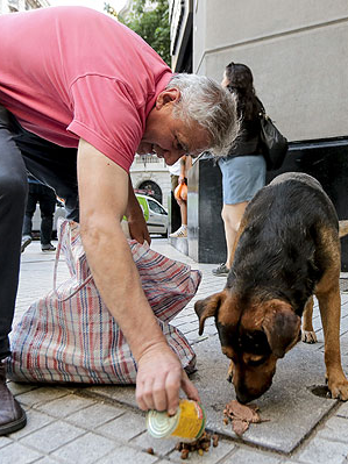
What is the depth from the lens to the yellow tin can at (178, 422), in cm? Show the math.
Edges: (146, 419), (205, 419)
Actual size parallel to the image plane ~ 18.9 cm
Size in the image = 205 - 146 = 59 px
Focal length ~ 440 px
Distance from the camera = focal length * actual size / size in the image = 440 * 18.9 / 59 = 140.9 cm
